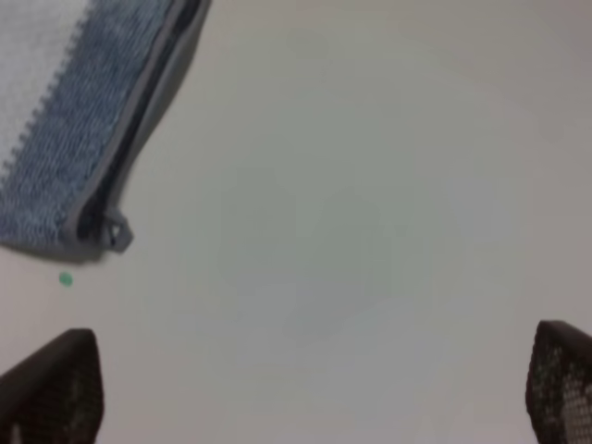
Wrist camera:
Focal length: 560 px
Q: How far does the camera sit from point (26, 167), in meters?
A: 0.303 m
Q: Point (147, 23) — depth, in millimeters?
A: 331 mm
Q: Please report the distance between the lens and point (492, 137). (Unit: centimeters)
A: 40.8 cm
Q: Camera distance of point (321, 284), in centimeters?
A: 34.8 cm
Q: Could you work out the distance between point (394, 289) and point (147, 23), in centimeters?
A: 22.0 cm
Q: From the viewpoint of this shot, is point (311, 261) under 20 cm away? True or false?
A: False
